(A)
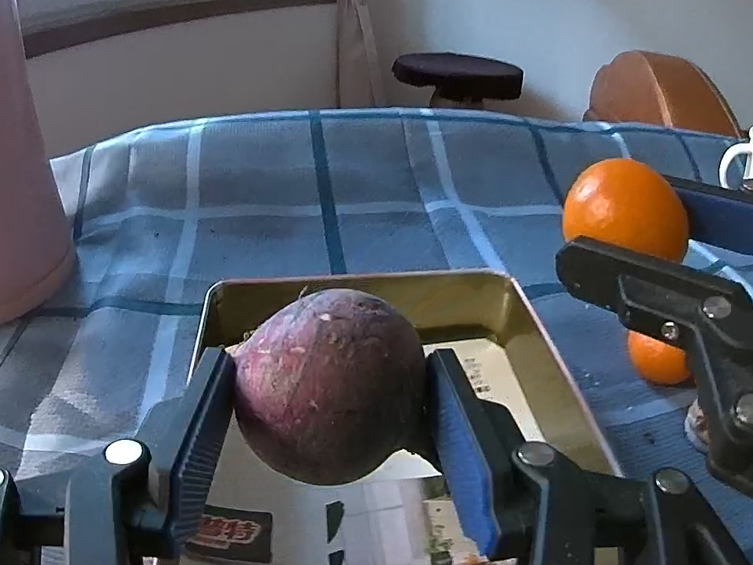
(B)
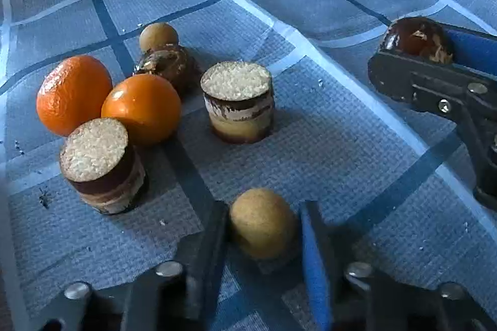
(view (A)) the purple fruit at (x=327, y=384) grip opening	4.6cm
